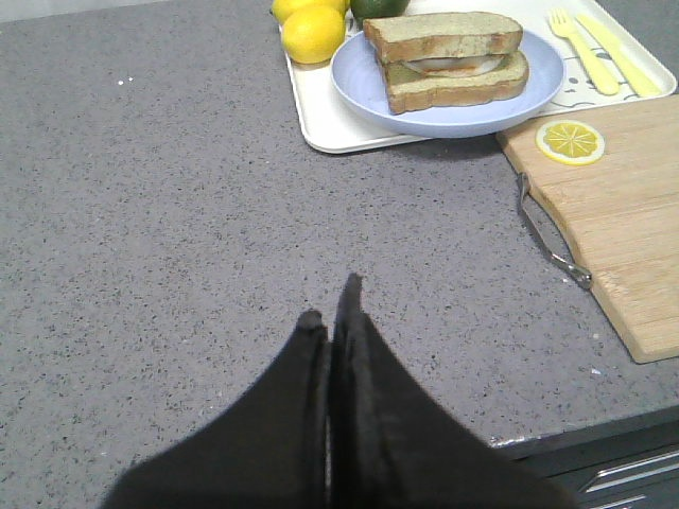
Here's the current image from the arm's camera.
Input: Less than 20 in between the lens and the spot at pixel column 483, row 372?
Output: yes
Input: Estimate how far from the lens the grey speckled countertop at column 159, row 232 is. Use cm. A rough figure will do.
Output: 44 cm
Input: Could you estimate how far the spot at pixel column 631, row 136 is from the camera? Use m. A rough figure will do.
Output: 0.46 m
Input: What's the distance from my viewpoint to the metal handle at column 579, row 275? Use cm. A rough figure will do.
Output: 38 cm
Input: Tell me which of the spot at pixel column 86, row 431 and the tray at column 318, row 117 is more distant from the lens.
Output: the tray at column 318, row 117
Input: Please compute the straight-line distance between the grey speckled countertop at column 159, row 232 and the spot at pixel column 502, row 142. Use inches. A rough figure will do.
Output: 12 in
